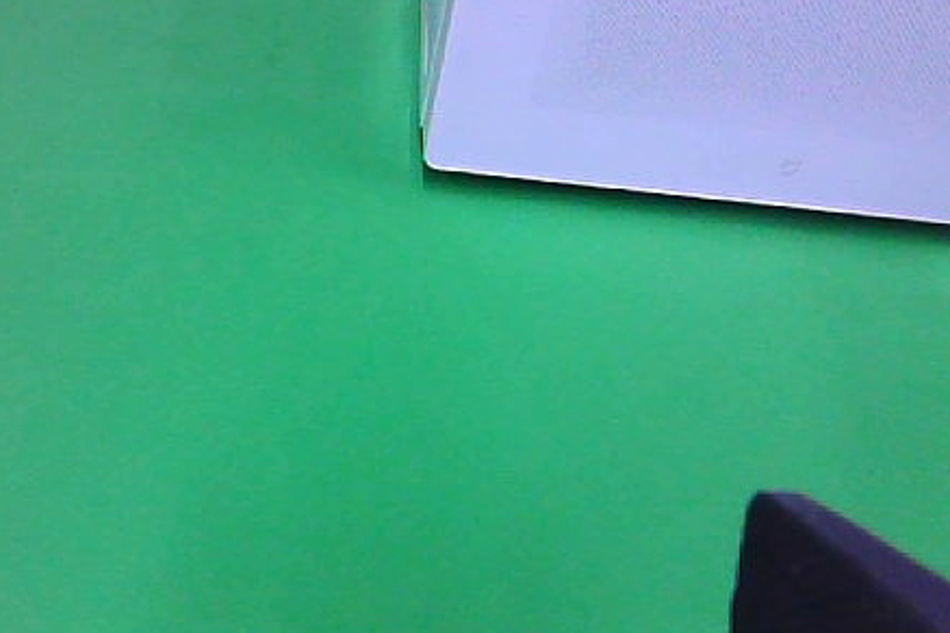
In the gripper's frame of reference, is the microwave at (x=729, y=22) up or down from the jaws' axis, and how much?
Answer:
18 mm up in the wrist view.
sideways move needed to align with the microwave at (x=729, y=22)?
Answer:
176 mm right, roughly.
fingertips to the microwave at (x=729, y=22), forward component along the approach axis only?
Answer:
I'd say 375 mm.
